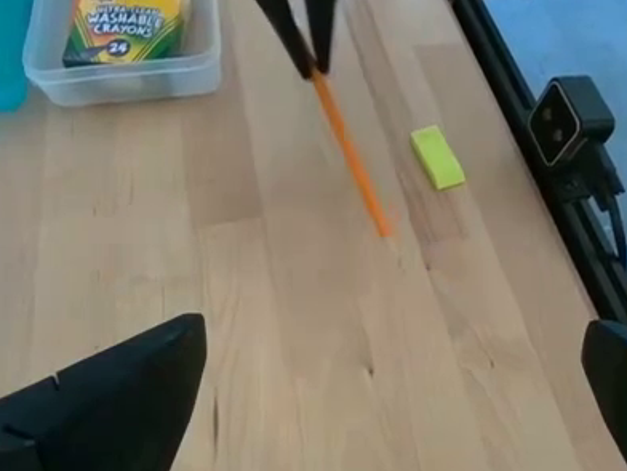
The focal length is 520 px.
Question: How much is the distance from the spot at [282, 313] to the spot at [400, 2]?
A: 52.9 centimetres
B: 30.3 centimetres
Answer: B: 30.3 centimetres

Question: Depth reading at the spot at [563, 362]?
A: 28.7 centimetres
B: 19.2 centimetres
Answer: A: 28.7 centimetres

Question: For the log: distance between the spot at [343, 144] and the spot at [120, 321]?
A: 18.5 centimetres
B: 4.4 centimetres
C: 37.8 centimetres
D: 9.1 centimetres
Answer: A: 18.5 centimetres

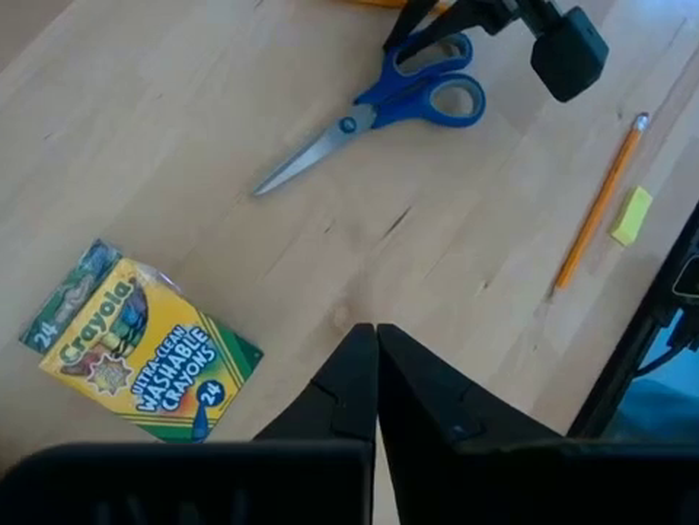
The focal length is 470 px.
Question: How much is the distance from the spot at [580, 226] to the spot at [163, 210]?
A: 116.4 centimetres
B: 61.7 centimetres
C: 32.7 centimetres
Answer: C: 32.7 centimetres

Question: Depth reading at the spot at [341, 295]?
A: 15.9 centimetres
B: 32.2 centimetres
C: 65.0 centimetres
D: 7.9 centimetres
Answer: B: 32.2 centimetres

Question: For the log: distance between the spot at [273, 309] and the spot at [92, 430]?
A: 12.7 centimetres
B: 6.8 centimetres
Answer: A: 12.7 centimetres

